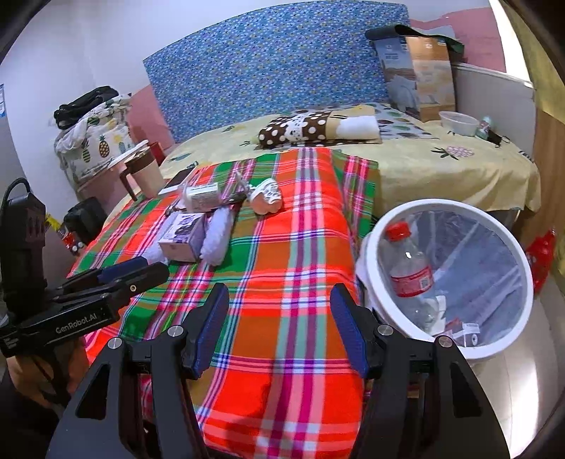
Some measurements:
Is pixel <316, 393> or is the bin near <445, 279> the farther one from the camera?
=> the bin near <445, 279>
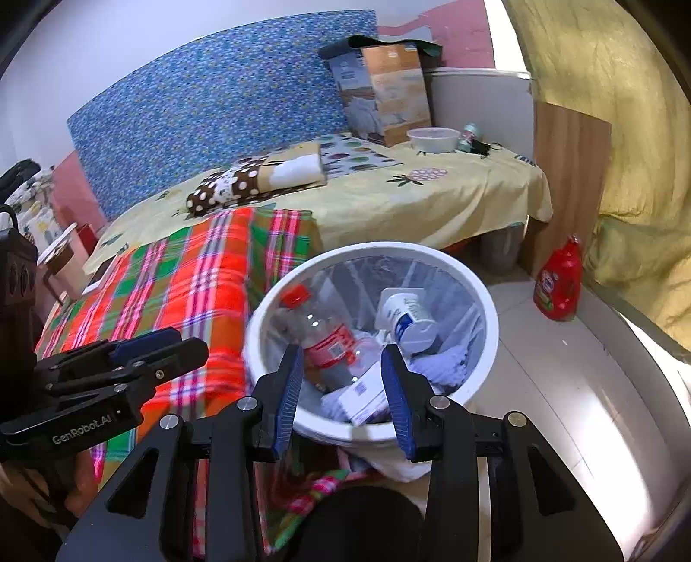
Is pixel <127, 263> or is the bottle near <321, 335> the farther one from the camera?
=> pixel <127, 263>
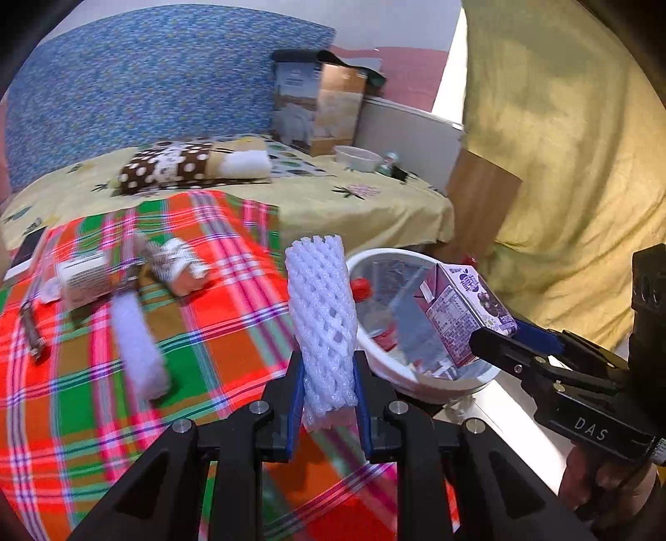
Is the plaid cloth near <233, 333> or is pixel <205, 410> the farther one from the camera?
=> the plaid cloth near <233, 333>
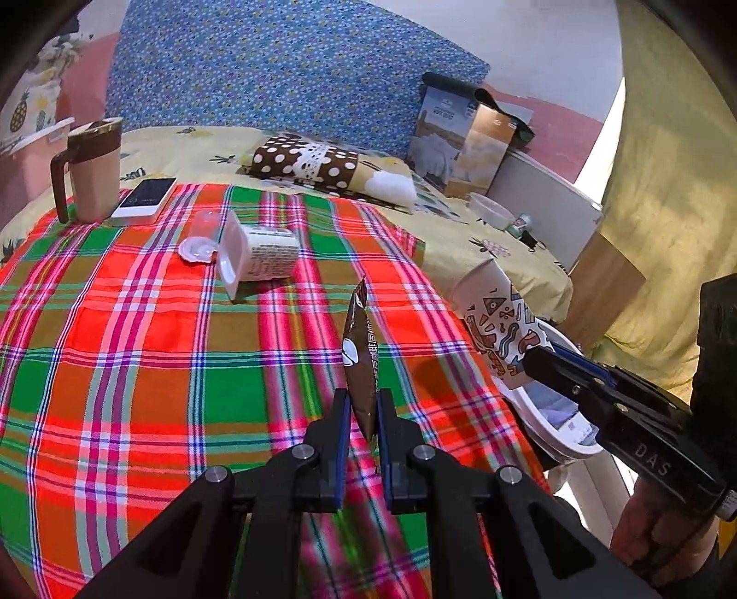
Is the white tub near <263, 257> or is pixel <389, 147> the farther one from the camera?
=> pixel <389, 147>
